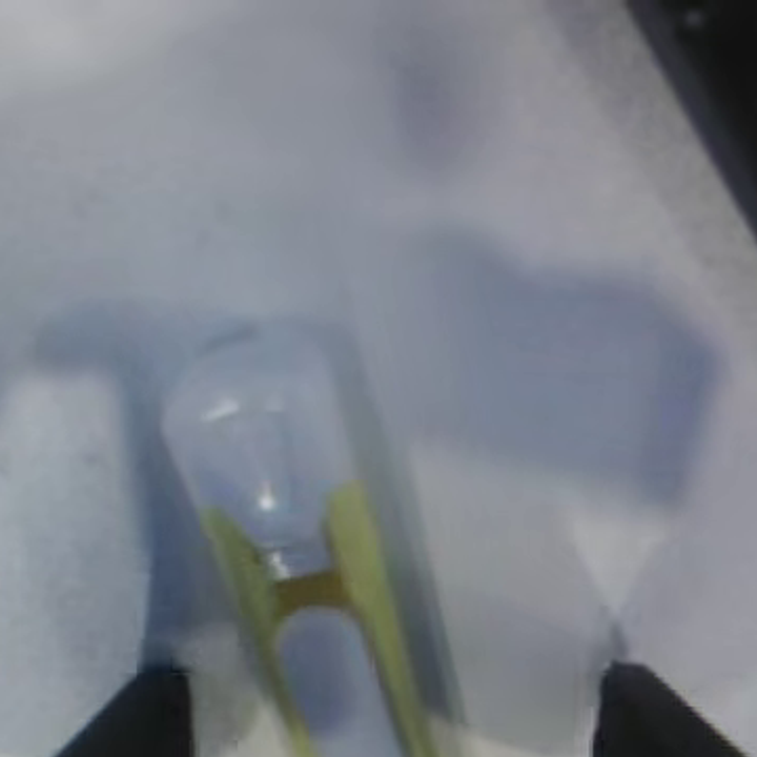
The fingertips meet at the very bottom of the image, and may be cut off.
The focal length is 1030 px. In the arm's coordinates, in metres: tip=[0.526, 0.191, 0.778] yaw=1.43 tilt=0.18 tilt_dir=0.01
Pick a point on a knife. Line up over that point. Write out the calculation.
Knife: pixel (333, 718)
Spot straight below the gripper: (392, 741)
Gap right in the image ≈ -0.007 m
Gap up in the image ≈ 0.011 m
Image right, in the arm's axes = (cos(yaw), sin(yaw)) = (cos(1.43), sin(1.43)) = (0.140, 0.990)
Image up, in the arm's axes = (-sin(yaw), cos(yaw)) = (-0.990, 0.140)
Move = gap right × image right + gap up × image up = -0.007 × (0.140, 0.990) + 0.011 × (-0.990, 0.140) = (-0.012, -0.005) m
New position = tip + move = (0.526, 0.191) + (-0.012, -0.005) = (0.514, 0.186) m
Length of the move = √((-0.012)² + (-0.005)²) = 0.013 m
Lined up before moving (within 0.02 m)? 0.013 < 0.02, so yes
